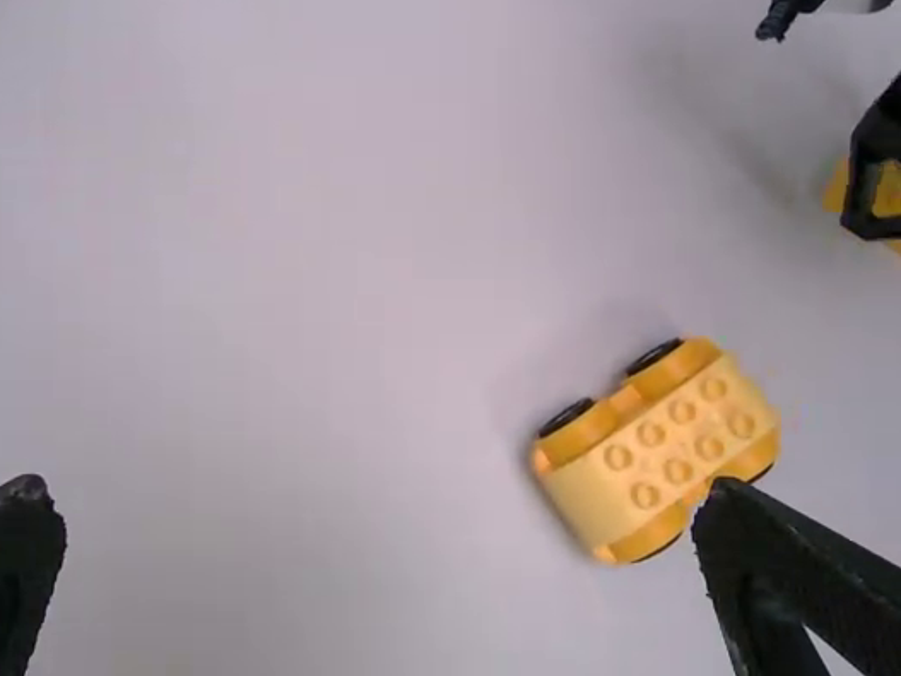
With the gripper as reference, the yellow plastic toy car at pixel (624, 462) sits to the right.
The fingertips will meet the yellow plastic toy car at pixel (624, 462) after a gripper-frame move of 93 mm right, 99 mm down and 121 mm forward.
